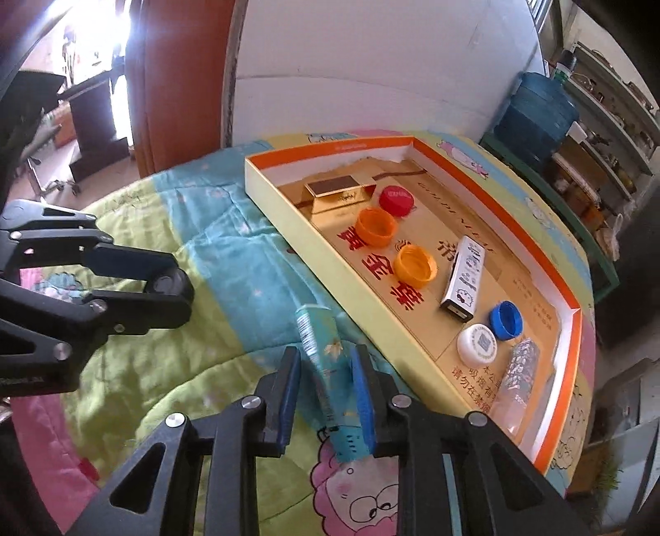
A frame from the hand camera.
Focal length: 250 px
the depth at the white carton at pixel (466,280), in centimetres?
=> ~16.8 cm
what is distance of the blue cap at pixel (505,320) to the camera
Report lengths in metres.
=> ~0.166 m
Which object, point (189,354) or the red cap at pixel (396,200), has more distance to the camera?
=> The red cap at pixel (396,200)
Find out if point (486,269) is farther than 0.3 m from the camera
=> No
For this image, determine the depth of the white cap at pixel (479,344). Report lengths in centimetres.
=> ~14.2 cm
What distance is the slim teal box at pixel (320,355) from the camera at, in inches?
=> ~4.6 in
